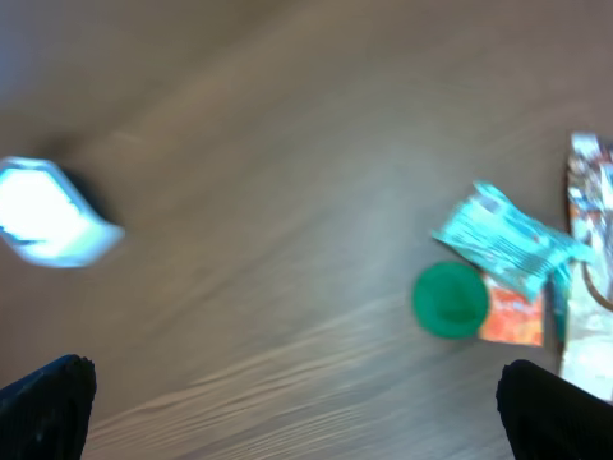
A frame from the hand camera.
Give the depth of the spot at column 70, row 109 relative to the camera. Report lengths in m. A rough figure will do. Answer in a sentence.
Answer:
Judging by eye, the spot at column 70, row 109 is 0.54 meters from the camera.
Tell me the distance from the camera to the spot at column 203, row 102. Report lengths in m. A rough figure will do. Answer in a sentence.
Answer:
Judging by eye, the spot at column 203, row 102 is 0.55 meters from the camera.
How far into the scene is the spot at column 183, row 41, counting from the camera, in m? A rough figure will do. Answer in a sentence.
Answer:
Relative to the camera, the spot at column 183, row 41 sits at a depth of 0.51 meters.
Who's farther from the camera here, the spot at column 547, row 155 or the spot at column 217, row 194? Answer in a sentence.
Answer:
When the spot at column 547, row 155 and the spot at column 217, row 194 are compared by camera distance, the farther is the spot at column 217, row 194.
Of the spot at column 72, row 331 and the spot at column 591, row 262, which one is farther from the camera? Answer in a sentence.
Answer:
Between the spot at column 591, row 262 and the spot at column 72, row 331, the greater distance from the camera belongs to the spot at column 72, row 331.
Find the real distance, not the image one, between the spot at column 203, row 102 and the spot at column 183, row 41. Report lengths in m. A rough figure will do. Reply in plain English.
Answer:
Straight-line distance, the spot at column 203, row 102 to the spot at column 183, row 41: 0.08 meters.
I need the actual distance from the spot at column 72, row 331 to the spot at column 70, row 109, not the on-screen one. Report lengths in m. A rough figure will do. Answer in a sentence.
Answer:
Taking depth into account, the spot at column 72, row 331 and the spot at column 70, row 109 are 0.30 meters apart.
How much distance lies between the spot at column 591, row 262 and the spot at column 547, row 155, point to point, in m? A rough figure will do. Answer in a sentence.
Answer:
A straight line from the spot at column 591, row 262 to the spot at column 547, row 155 would be 0.12 meters long.
